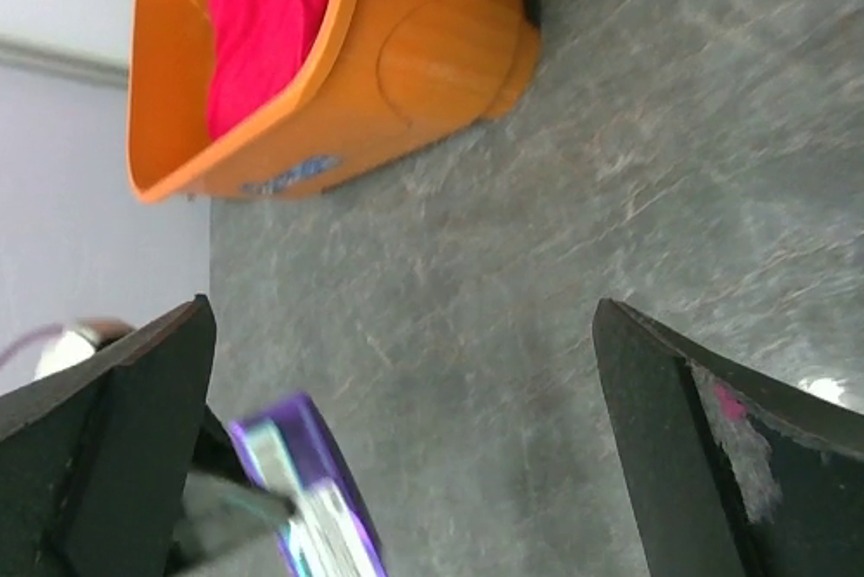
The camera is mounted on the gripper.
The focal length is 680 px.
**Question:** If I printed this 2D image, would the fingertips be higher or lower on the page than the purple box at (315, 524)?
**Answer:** higher

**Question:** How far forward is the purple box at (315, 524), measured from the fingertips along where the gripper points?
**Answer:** 2.8 cm

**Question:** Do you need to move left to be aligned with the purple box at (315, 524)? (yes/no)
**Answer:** yes

